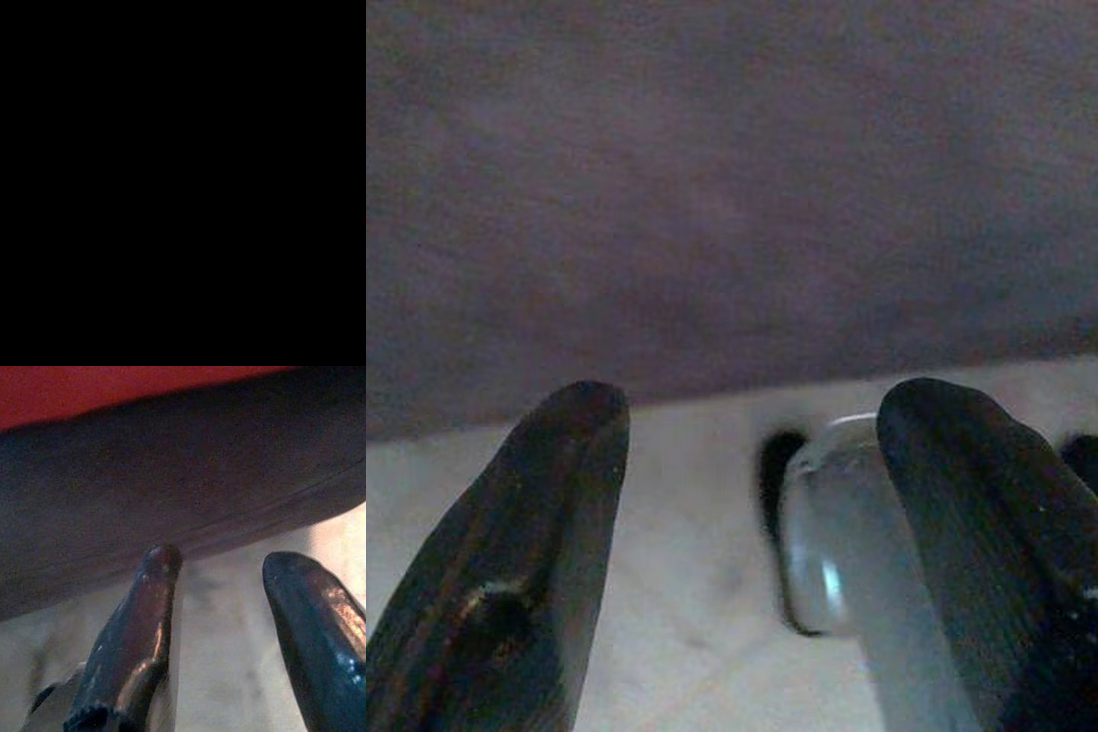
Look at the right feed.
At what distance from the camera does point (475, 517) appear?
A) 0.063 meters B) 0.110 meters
A) 0.063 meters
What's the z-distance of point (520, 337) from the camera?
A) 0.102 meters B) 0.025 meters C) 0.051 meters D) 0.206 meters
D) 0.206 meters
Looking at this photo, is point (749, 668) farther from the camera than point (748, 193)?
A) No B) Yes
B) Yes
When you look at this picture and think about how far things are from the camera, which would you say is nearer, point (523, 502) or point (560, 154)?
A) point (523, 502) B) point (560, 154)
A) point (523, 502)
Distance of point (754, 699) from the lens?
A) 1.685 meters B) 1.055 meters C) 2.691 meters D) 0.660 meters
D) 0.660 meters
